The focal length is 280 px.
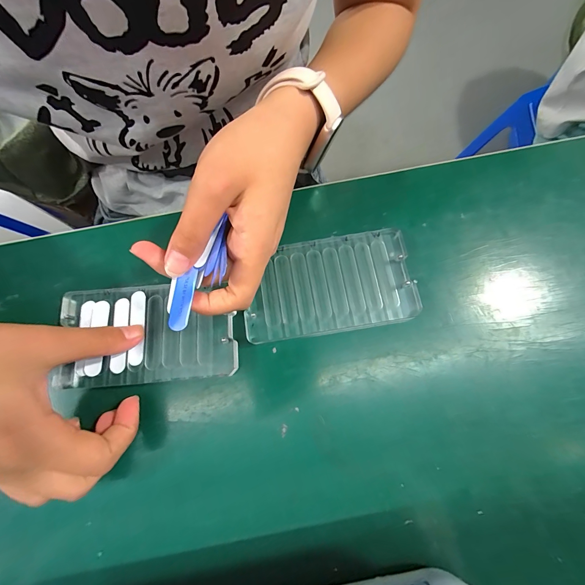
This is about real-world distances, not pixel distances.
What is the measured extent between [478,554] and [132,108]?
1.165 ft

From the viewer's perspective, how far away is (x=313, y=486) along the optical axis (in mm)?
181

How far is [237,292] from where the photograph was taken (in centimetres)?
16.6

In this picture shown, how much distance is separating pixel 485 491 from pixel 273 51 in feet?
1.01

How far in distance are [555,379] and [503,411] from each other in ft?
0.14

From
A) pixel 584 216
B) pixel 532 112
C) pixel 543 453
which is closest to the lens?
pixel 543 453

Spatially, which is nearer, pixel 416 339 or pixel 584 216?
pixel 416 339

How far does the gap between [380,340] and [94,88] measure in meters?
0.24

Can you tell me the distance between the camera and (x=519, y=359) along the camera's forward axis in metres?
0.20

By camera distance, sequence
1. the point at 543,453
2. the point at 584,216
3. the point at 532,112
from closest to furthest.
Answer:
the point at 543,453, the point at 584,216, the point at 532,112

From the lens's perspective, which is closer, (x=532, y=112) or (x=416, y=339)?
(x=416, y=339)

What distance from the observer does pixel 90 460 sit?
0.15m

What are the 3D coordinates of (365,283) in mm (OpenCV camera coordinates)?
(53, -6, 205)

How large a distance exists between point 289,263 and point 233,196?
70mm

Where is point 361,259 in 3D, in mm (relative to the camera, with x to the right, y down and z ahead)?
(51, -24, 210)

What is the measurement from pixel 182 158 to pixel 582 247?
349 millimetres

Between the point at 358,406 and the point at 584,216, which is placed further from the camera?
the point at 584,216

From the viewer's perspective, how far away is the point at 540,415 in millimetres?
192

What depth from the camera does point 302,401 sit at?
0.646 feet

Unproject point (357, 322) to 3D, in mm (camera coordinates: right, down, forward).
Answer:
(46, 21, 199)

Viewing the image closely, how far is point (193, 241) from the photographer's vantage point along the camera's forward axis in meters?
0.16

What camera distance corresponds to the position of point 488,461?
18.5 centimetres

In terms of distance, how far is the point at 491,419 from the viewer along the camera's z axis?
0.19 metres
